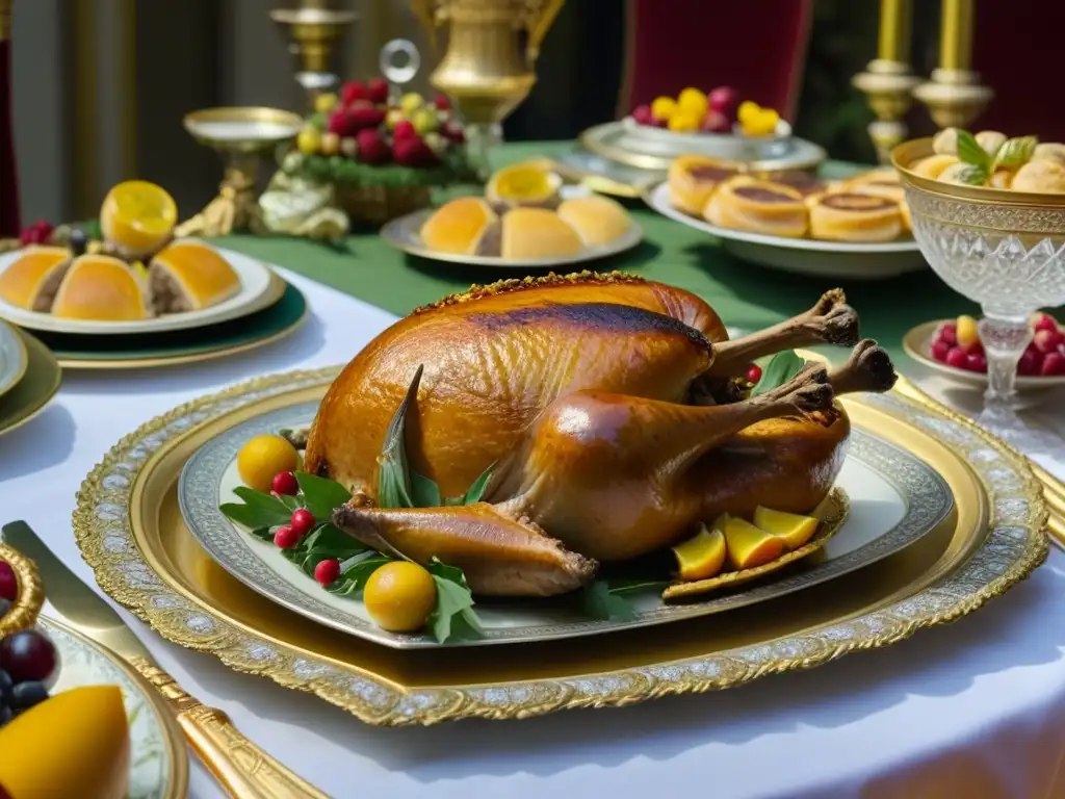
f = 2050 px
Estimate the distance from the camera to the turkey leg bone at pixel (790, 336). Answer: 1.30m
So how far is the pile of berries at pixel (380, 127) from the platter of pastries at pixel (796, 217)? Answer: 0.45m
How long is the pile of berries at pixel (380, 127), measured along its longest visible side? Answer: 0.15m
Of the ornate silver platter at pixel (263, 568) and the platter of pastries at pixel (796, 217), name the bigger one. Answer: the ornate silver platter
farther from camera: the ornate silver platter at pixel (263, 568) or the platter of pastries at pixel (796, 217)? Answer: the platter of pastries
